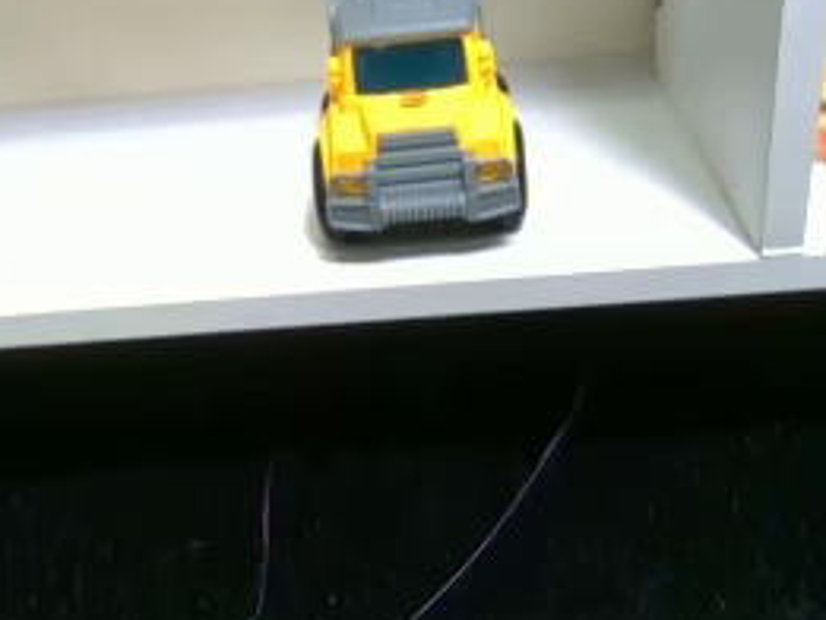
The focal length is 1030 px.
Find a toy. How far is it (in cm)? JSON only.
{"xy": [422, 134], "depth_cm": 26.5}
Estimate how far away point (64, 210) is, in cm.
36.3
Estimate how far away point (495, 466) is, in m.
0.379
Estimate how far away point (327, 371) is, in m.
0.441
